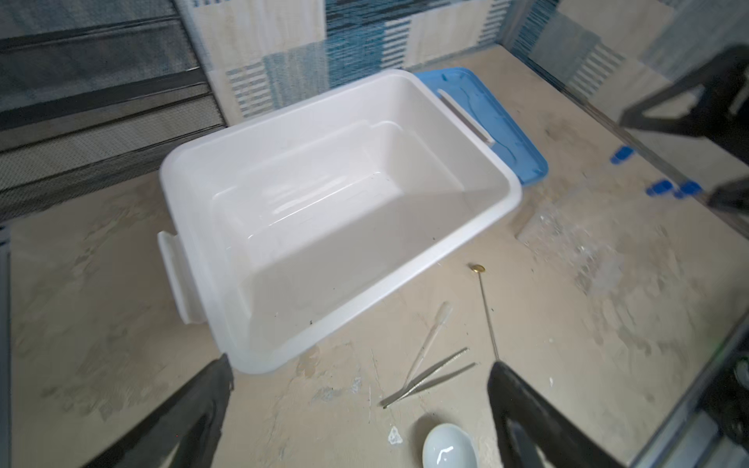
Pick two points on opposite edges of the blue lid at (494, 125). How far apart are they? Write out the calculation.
Physical size ≈ 33.5 cm
Edges: (440, 69), (544, 177)
Size in pixels = √((544 − 440)² + (177 − 69)²) = 150 px
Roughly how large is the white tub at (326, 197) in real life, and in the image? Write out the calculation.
Physical size ≈ 34.8 cm
Edges: (174, 294), (448, 109)
Size in pixels = √((448 − 174)² + (294 − 109)²) = 331 px
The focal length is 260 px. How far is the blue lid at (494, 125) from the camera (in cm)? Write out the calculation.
Distance from the camera = focal length × physical size / size in pixels = 260 × 33.5 / 150 = 58.1 cm
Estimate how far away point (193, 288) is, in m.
0.222
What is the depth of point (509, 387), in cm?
8.6
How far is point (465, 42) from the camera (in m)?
0.713
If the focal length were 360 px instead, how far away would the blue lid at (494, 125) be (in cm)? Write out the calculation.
Distance from the camera = focal length × physical size / size in pixels = 360 × 33.5 / 150 = 80.4 cm
